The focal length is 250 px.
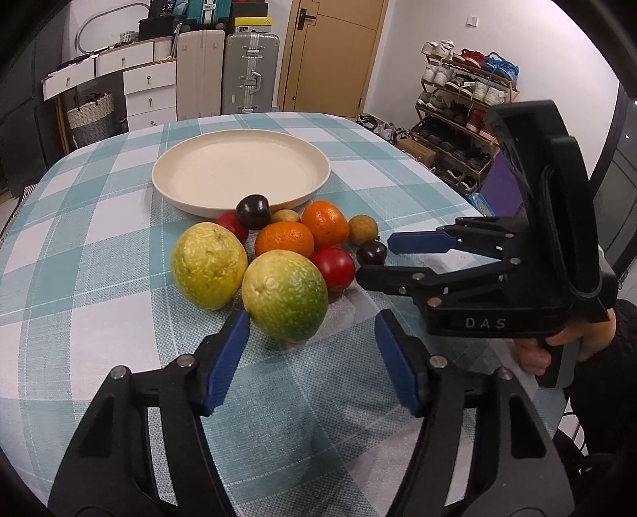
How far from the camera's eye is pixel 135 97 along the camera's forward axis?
1131 mm

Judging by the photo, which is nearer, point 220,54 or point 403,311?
point 403,311

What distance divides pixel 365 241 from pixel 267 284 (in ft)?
0.413

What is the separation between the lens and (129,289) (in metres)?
0.169

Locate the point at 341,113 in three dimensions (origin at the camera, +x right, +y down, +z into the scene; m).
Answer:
(0.368, -1.693, 2.696)

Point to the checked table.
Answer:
[100,247]

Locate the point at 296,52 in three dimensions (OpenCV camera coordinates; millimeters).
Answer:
(-154, -2034, 1913)

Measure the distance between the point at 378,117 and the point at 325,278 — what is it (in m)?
3.099

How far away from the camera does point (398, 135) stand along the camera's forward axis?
207.4 centimetres

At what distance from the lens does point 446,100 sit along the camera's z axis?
157.3cm

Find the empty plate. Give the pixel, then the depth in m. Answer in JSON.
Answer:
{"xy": [241, 171], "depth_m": 0.321}

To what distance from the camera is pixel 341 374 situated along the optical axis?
15.7 cm

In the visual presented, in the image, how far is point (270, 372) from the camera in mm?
151

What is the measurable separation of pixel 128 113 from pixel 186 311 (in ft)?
6.174

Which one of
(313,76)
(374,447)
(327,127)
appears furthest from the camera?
(313,76)

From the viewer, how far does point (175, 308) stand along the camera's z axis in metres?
0.169

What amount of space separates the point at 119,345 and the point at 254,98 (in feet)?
6.411

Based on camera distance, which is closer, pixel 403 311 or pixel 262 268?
pixel 262 268

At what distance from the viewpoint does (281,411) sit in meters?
0.132

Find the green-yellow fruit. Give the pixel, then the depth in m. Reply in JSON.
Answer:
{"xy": [285, 296], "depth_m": 0.135}
